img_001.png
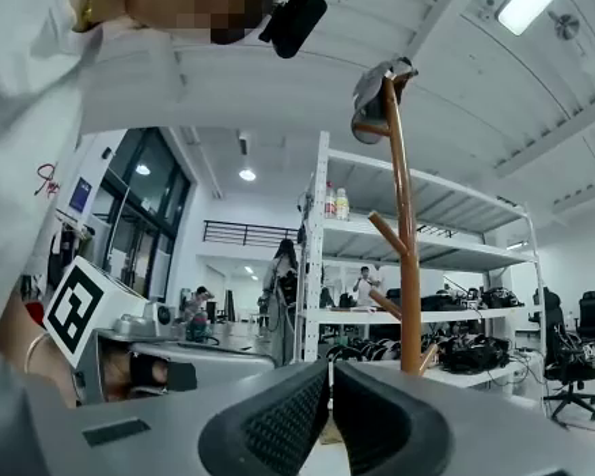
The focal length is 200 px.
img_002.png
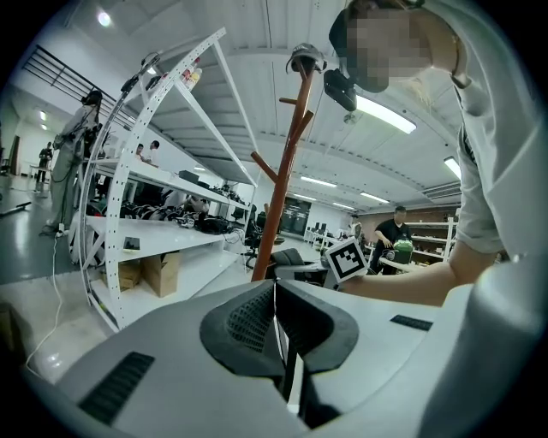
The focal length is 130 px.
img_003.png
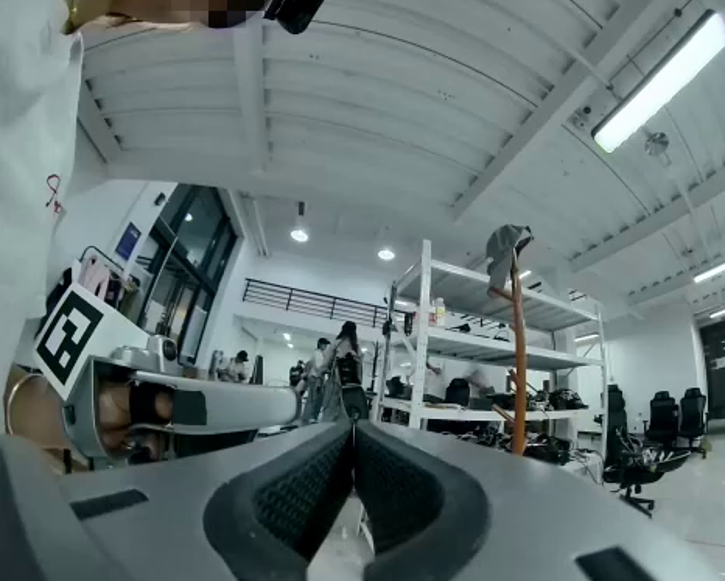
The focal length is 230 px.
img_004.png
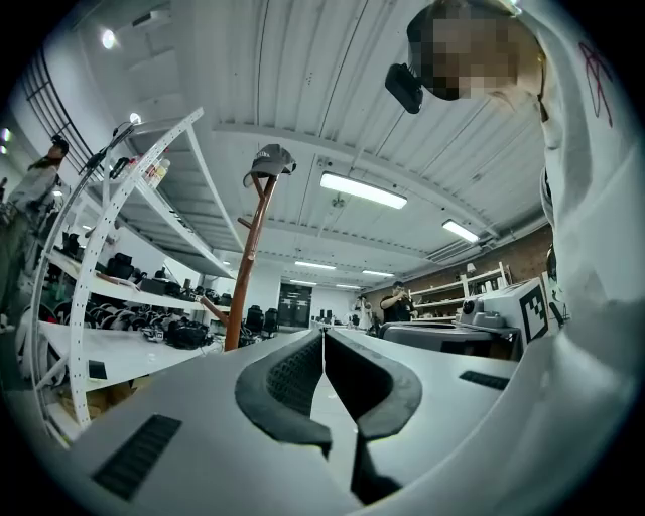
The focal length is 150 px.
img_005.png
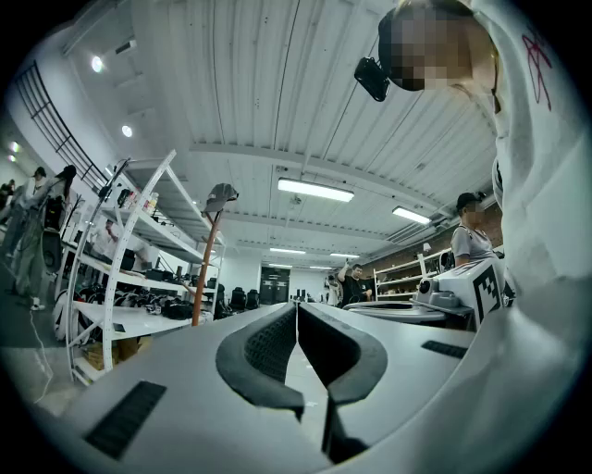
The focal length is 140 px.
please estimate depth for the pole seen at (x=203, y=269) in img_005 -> Approx. 2.0 feet
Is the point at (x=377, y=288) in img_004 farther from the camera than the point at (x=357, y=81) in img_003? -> Yes
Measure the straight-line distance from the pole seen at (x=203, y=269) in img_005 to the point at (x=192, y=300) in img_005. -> Approx. 7.4 feet
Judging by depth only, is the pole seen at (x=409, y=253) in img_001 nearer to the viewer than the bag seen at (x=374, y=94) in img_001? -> Yes
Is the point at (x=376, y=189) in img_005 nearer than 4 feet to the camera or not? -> No
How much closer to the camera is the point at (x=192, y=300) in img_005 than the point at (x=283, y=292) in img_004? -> 9.6 feet
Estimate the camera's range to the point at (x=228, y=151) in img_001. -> Approx. 17.4 feet
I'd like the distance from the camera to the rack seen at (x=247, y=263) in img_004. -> Approx. 1.1 feet
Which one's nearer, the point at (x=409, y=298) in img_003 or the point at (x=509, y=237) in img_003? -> The point at (x=509, y=237) in img_003
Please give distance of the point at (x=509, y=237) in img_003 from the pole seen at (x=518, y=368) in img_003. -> Approx. 1.5 feet
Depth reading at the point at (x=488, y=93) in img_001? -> Approx. 3.9 feet
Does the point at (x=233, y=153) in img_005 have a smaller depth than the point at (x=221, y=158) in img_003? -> Yes
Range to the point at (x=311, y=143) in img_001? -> Approx. 15.5 feet
